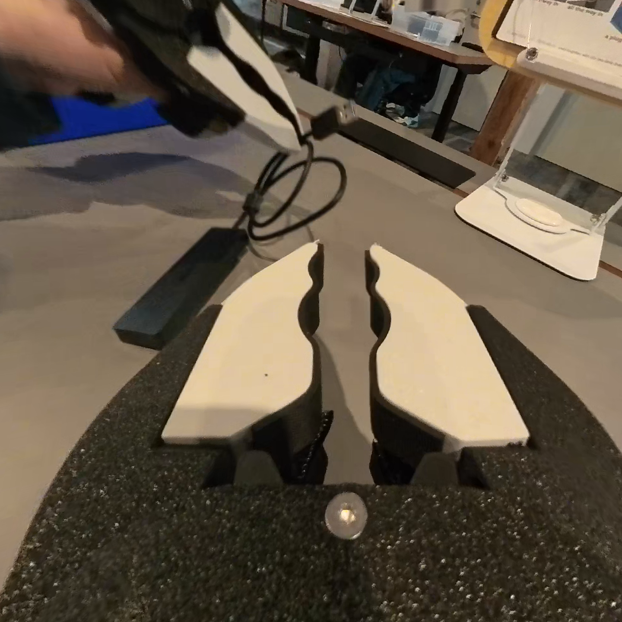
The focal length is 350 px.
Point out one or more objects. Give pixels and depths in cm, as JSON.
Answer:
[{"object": "plug", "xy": [331, 121], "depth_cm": 22.4}, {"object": "black slot cover", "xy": [407, 152], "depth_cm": 50.6}, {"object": "flat black hub", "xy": [183, 289], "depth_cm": 23.1}]

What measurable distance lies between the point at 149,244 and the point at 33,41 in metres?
0.13

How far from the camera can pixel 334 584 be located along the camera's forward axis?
1.80 inches

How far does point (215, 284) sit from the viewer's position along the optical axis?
250 millimetres

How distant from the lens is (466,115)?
3326 mm

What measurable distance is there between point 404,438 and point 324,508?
25mm

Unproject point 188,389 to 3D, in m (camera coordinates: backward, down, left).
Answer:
(-0.076, 0.015, 0.024)

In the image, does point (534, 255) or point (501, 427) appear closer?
point (501, 427)

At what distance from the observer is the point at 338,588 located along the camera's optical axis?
4.5 centimetres

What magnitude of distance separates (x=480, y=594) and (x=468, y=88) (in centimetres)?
420.5

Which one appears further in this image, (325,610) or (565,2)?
(565,2)

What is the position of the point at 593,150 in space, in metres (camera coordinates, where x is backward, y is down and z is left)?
(-2.771, -1.467, -2.572)

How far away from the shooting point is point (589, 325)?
0.29 meters

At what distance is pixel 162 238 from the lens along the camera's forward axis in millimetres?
278

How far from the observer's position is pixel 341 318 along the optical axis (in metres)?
0.25

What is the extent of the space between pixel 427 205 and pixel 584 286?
0.611 feet

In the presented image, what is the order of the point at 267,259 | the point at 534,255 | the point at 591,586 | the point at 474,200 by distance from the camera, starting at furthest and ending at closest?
the point at 474,200 > the point at 534,255 > the point at 267,259 > the point at 591,586

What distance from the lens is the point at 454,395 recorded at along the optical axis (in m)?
0.07
